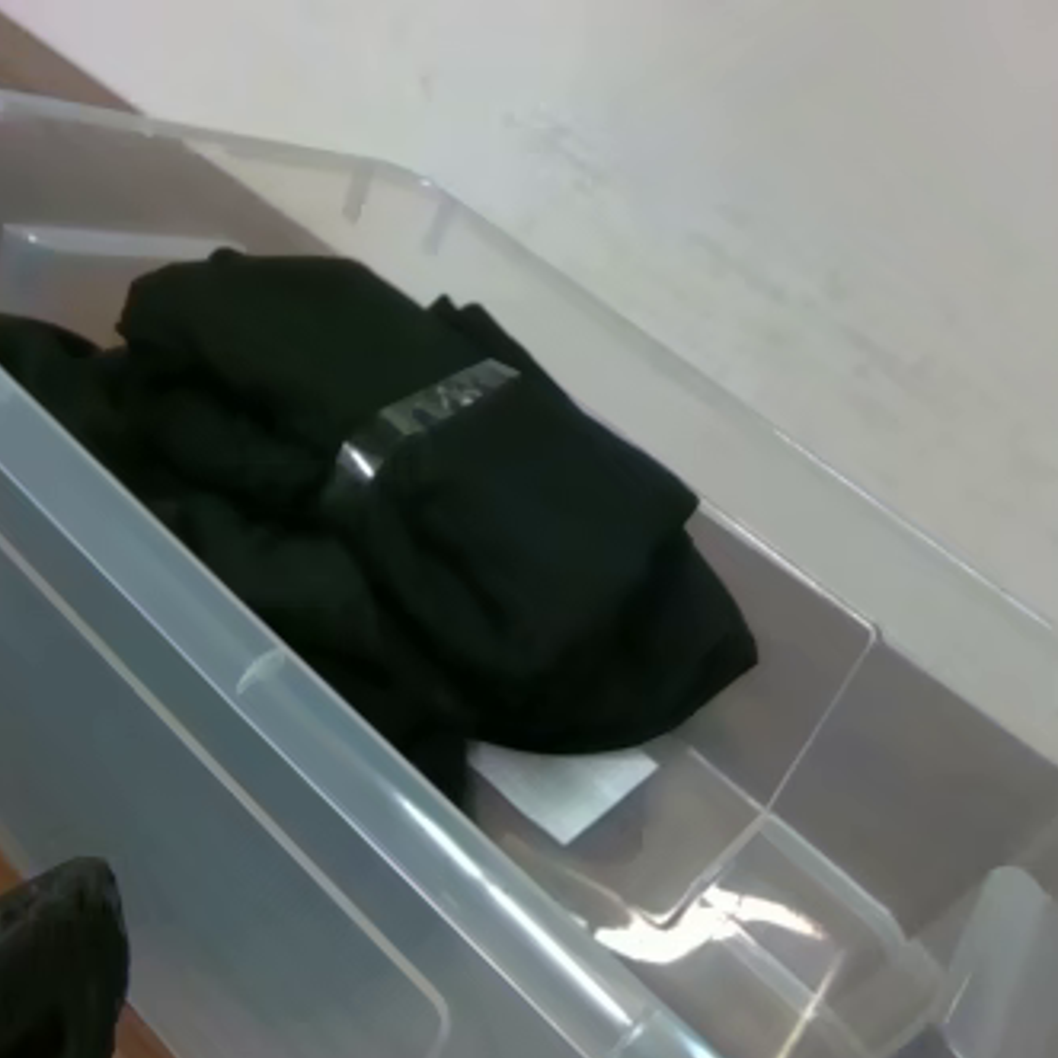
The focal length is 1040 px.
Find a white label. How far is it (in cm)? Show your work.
Position in the image: (564, 787)
Edges: (562, 842), (564, 759)
Span in the image = sqrt((564 - 562)^2 + (842 - 759)^2) = 83 px
Real span: about 2.7 cm
Distance from the camera = focal length * real span / span in the image = 1040 * 2.7 / 83 = 33.8 cm
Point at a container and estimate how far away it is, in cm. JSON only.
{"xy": [103, 644], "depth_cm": 19.5}
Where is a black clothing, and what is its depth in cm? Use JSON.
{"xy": [423, 481], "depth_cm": 31.3}
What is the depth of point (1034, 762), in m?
0.369
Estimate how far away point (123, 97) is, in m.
0.796
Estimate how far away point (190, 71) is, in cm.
76.6
